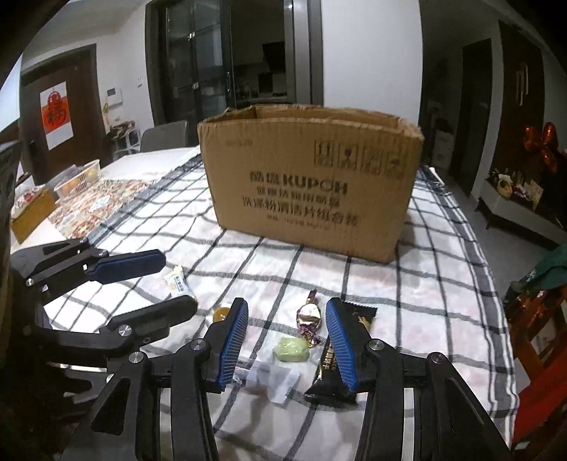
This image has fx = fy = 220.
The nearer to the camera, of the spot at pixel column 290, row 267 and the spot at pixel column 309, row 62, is the spot at pixel column 290, row 267.
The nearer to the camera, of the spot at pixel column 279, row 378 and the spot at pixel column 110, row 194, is the spot at pixel column 279, row 378.
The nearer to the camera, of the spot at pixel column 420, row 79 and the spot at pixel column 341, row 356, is the spot at pixel column 341, row 356.
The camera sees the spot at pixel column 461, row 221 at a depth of 30.0 centimeters.
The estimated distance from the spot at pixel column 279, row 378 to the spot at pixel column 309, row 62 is 154.7 centimeters.
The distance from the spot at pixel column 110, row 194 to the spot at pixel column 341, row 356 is 69.8 centimeters.
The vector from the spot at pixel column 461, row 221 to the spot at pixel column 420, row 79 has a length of 112.8 centimeters.
